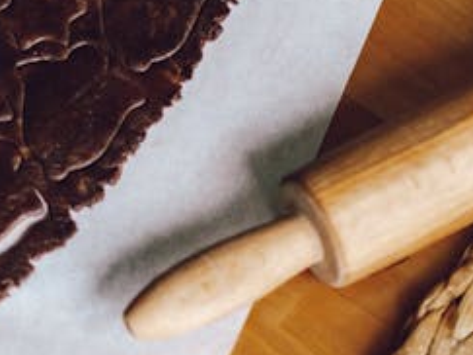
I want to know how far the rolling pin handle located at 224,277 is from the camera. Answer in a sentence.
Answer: It's roughly 662 millimetres from the lens.
